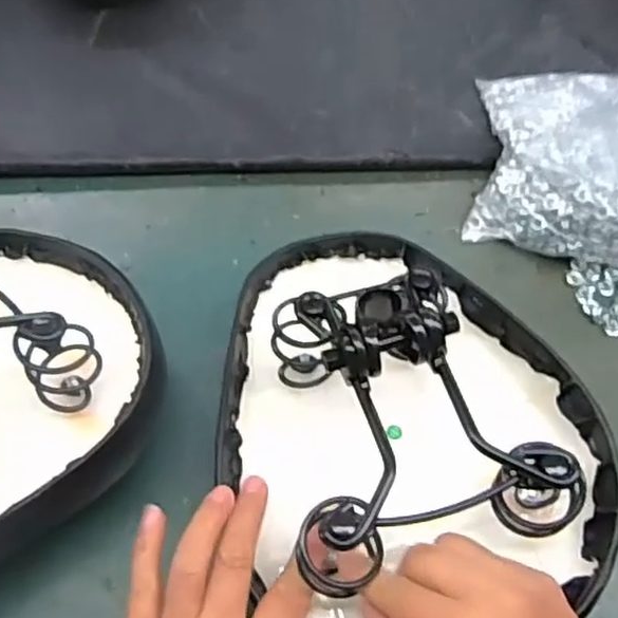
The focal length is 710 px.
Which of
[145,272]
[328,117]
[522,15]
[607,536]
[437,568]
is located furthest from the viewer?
[522,15]

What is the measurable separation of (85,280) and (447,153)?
319 mm

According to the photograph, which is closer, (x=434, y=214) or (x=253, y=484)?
(x=253, y=484)

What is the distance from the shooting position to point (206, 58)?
65.7 cm

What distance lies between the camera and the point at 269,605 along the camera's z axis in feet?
1.131

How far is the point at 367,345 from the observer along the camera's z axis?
0.363 m

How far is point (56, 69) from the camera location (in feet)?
2.133

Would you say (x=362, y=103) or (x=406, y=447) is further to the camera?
(x=362, y=103)

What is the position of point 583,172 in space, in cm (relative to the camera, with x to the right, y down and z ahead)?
(20.1, -9.9, 53.7)

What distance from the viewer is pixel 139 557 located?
0.350 m

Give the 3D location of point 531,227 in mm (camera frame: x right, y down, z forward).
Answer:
(171, -61, 560)

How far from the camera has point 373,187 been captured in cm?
60.8

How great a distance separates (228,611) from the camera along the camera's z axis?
13.15 inches

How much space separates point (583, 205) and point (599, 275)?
0.191 ft

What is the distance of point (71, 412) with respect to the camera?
43.4cm

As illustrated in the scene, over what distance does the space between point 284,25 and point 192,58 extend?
0.092m

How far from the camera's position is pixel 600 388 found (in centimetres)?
50.3

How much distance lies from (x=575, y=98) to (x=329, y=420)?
0.352m

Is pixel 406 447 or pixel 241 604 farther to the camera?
pixel 406 447

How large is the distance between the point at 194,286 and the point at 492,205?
0.244 m

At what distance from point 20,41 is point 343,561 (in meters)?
0.558

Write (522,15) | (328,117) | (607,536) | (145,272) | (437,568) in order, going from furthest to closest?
(522,15) > (328,117) > (145,272) > (607,536) > (437,568)

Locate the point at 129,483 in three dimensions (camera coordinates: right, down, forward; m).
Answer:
(-0.119, 0.116, 0.458)
